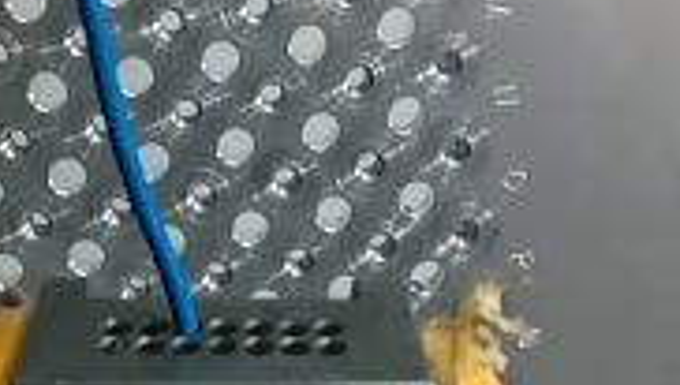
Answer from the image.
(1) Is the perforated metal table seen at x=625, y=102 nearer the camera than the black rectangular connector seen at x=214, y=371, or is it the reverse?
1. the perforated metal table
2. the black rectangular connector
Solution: 2
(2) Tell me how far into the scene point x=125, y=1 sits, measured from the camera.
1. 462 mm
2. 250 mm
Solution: 2
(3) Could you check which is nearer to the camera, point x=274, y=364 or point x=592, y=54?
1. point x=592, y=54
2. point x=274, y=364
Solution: 2
